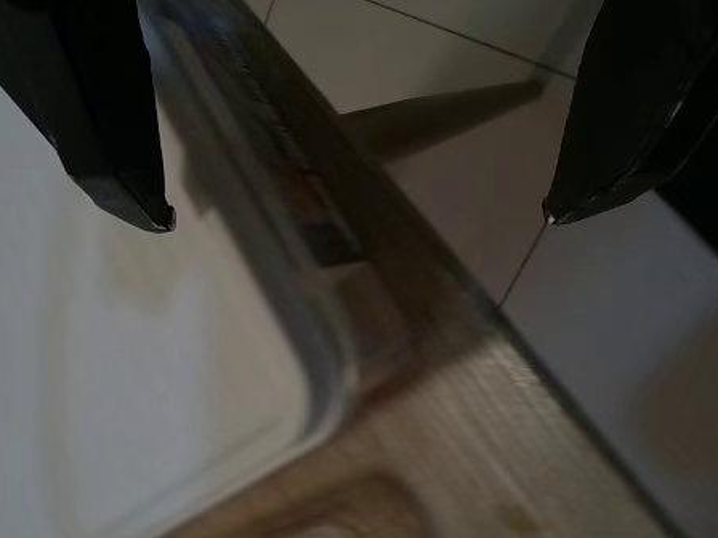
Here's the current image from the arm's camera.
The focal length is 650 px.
the point at 218,356 camera depth (inches) ... 6.3
viewer distance to the point at 443,311 (inches) ... 7.0
depth to the point at 526,413 (inches) ... 6.7
Euclidean distance the point at 526,413 to the point at 443,311 (inches) ... 1.3
